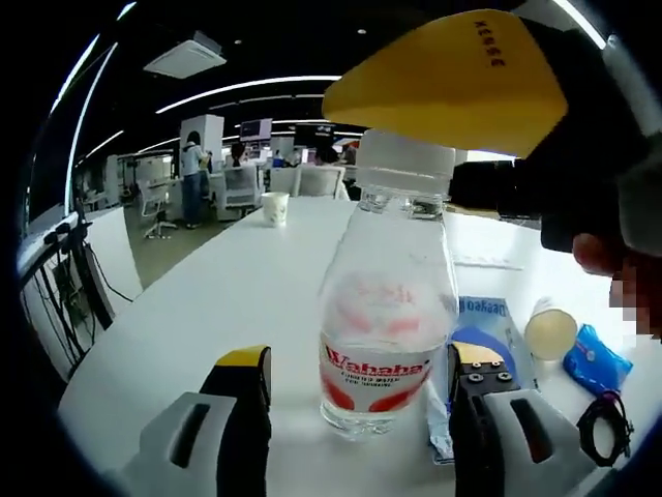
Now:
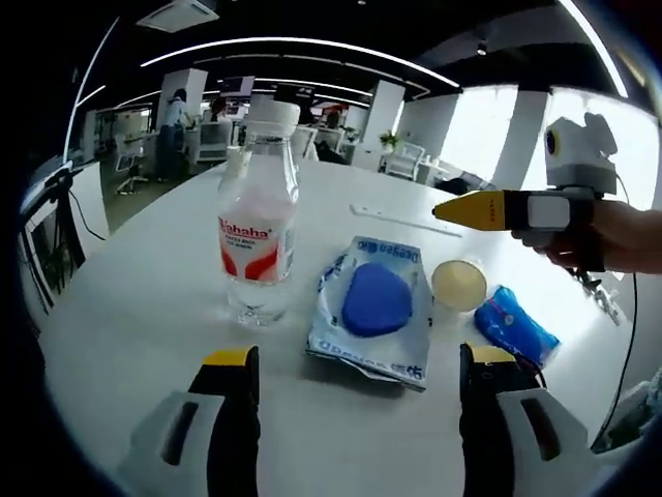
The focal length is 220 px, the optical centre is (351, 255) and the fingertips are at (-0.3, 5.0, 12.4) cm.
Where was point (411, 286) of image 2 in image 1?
[508, 346]
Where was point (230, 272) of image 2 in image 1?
[340, 406]
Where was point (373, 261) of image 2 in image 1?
[464, 323]
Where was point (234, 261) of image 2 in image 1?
[350, 397]
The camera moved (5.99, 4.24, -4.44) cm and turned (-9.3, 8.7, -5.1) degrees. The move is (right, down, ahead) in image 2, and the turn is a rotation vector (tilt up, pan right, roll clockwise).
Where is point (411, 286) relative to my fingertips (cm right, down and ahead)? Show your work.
Same point in image 1: (508, 346)
Lens distortion: too large to triangulate
Depth by eye ≈ 26.6 cm
Right of the camera ≈ 7.4 cm
Down from the camera ≈ 3.8 cm
Offset = (right, down, depth) - fingertips = (7.4, 3.8, 26.6) - (-0.3, 5.0, 12.4) = (7.7, -1.2, 14.2) cm
Would the fingertips close on that exact spot? no
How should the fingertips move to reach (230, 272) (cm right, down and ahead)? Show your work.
Same point in image 1: (340, 406)
Lens distortion: too large to triangulate
Depth by eye ≈ 13.7 cm
Right of the camera ≈ -8.5 cm
Down from the camera ≈ 1.2 cm
Offset = (right, down, depth) - fingertips = (-8.5, 1.2, 13.7) - (-0.3, 5.0, 12.4) = (-8.2, -3.8, 1.3) cm
Would the fingertips close on that exact spot? no
